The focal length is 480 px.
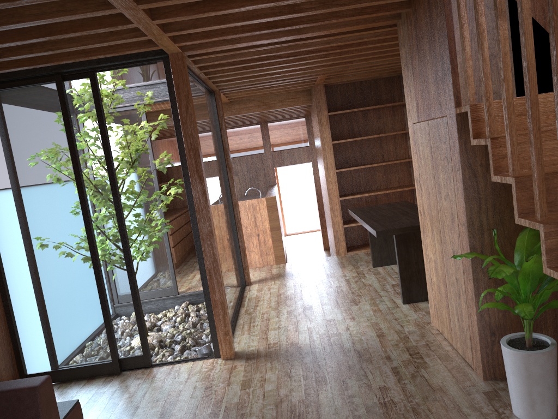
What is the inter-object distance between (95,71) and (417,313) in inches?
124

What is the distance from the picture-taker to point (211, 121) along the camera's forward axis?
16.7 ft

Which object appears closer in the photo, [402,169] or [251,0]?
[251,0]

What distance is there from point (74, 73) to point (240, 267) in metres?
2.92

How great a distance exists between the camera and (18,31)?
2.61 meters

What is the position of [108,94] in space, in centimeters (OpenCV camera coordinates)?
(-164, -109, 445)

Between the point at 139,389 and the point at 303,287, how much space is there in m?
2.33

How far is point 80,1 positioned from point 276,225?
447 cm

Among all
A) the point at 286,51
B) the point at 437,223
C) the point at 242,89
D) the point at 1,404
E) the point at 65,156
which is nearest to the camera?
the point at 1,404

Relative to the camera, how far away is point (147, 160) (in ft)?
18.4

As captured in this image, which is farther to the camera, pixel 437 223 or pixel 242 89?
pixel 242 89

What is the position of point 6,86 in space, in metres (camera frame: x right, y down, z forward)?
(-2.01, -0.90, 3.46)

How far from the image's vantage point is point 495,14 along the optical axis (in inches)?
83.1

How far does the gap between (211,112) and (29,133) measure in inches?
81.1

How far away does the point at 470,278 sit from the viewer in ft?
9.20

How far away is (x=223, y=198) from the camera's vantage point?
508 centimetres

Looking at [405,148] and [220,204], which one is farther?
[405,148]

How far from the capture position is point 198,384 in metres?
3.36

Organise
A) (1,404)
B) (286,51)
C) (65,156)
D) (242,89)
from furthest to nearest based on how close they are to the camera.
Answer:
(242,89) > (286,51) > (65,156) > (1,404)

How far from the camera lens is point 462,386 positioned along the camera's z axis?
282 centimetres

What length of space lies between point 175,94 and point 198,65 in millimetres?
570

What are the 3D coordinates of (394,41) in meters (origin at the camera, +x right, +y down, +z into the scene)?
(0.94, -1.49, 4.20)

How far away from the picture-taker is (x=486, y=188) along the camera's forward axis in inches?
107
